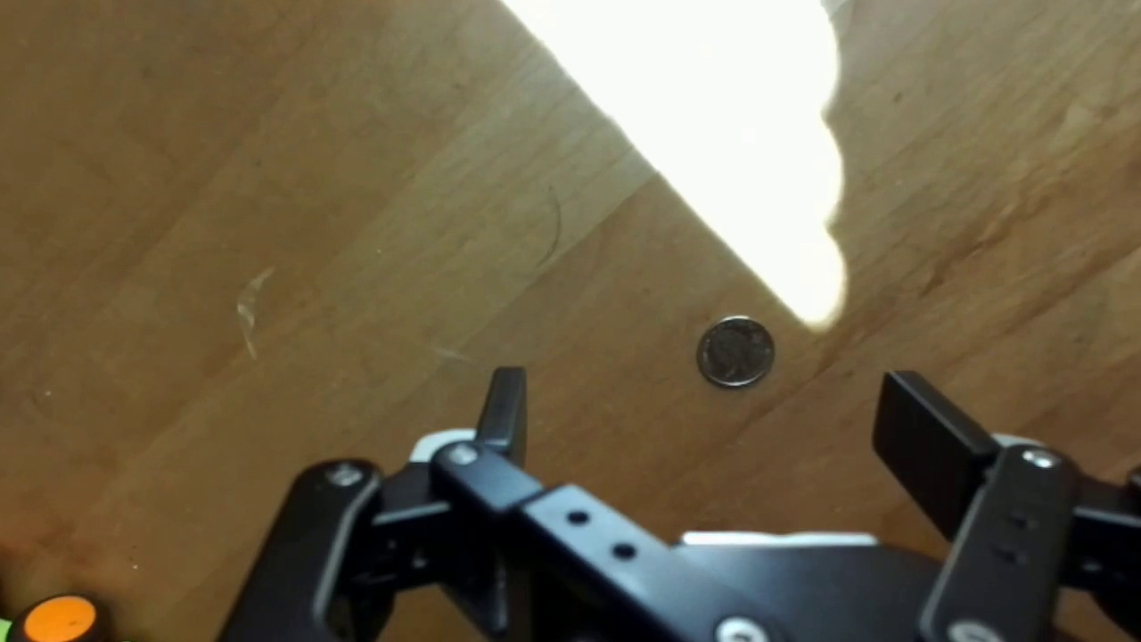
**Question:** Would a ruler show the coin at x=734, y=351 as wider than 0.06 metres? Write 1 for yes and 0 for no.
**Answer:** 0

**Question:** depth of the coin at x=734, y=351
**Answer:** 8.3 inches or so.

